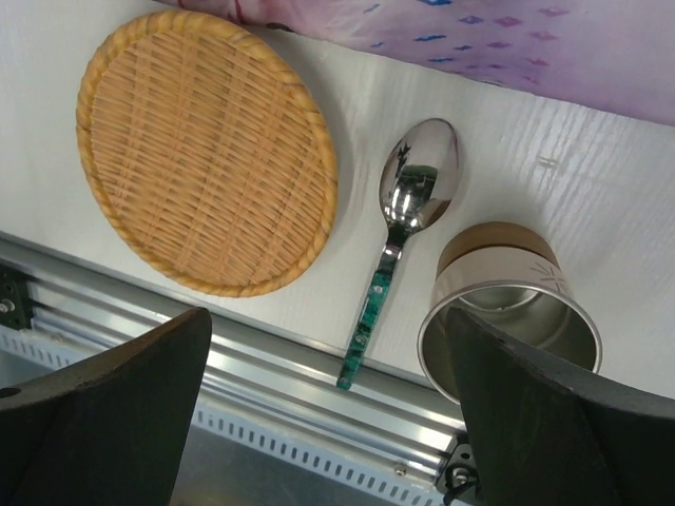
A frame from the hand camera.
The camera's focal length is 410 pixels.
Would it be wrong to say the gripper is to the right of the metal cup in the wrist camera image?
yes
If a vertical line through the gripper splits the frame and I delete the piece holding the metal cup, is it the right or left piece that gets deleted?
right
